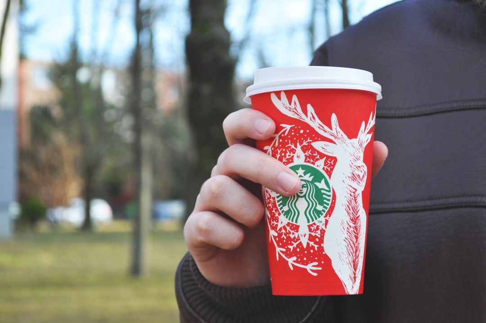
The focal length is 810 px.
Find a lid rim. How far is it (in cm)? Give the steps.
Pixel: (312, 87)
Opposite edges: (247, 91), (380, 87)
Size in pixels = sqrt((380 - 247)^2 + (91 - 87)^2) = 133 px
Physical size: about 9.0 cm
Distance = focal length * physical size / size in pixels = 810 * 9.0 / 133 = 54.8 cm
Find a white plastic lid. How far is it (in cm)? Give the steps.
Pixel: (311, 79)
Opposite edges: (247, 87), (378, 84)
Size in pixels = sqrt((378 - 247)^2 + (87 - 84)^2) = 131 px
Physical size: about 8.8 cm
Distance = focal length * physical size / size in pixels = 810 * 8.8 / 131 = 54.4 cm
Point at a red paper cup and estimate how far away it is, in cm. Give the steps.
Pixel: (322, 171)
Opposite edges: (318, 66), (318, 294)
Size in pixels = 294 - 66 = 228 px
Physical size: about 15.3 cm
Distance = focal length * physical size / size in pixels = 810 * 15.3 / 228 = 54.4 cm
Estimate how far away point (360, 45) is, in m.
0.643
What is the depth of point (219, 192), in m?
0.560
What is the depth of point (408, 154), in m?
0.600
